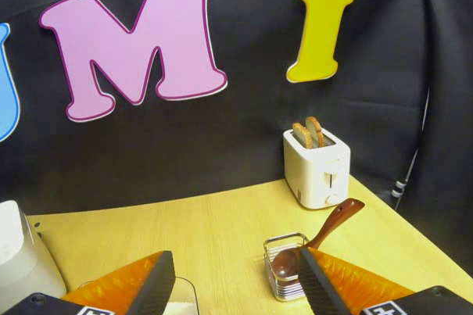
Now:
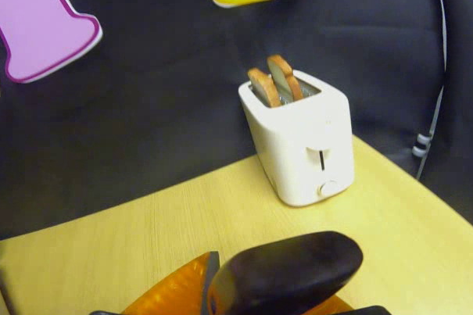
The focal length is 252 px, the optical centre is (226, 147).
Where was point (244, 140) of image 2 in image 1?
[277, 168]
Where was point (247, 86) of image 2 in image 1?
[289, 132]
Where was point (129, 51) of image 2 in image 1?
[232, 99]
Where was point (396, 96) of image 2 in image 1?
[384, 151]
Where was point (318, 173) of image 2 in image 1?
[327, 189]
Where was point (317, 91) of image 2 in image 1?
[333, 143]
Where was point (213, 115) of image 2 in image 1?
[262, 148]
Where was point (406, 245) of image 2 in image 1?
[375, 235]
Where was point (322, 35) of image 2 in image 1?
[342, 107]
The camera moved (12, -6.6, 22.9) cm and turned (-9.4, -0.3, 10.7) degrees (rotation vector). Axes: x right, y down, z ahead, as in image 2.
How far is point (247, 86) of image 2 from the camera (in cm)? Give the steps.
In image 1: (289, 132)
Lens distortion: too large to triangulate
Depth by eye ≈ 41.6 cm
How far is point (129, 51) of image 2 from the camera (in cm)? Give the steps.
In image 1: (232, 99)
Lens distortion: too large to triangulate
Depth by eye ≈ 30.8 cm
